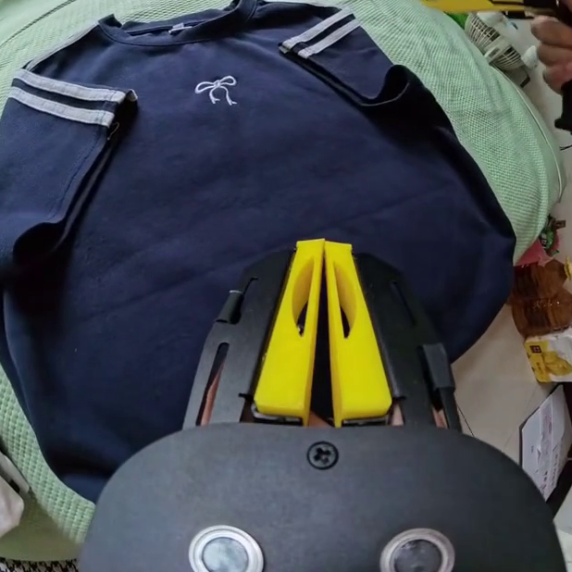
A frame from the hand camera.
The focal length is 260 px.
[request] Which of these is closer to the viewer: the spot at <525, 244> or the spot at <214, 247>? Answer in a sentence.
[reply] Weighing the spot at <525, 244> against the spot at <214, 247> for camera distance, the nearer is the spot at <214, 247>.
[request] the spot at <122, 231> or the spot at <518, 118> nearer to camera
Answer in a sentence.
[reply] Depth-wise, of the spot at <122, 231> and the spot at <518, 118>, the nearer is the spot at <122, 231>.
[request] please estimate depth for the spot at <130, 161>
Round it. Answer in a sentence.
[reply] Along the camera's viewing axis, the spot at <130, 161> is 0.21 metres out.
[request] Along the viewing direction, how far away is the spot at <210, 208>? Round it. Answer in a sentence.
[reply] The depth of the spot at <210, 208> is 0.22 metres.
[request] Depth estimate for the spot at <443, 230>, please. Round it. Answer in a sentence.
[reply] In this image, the depth of the spot at <443, 230> is roughly 0.25 metres.
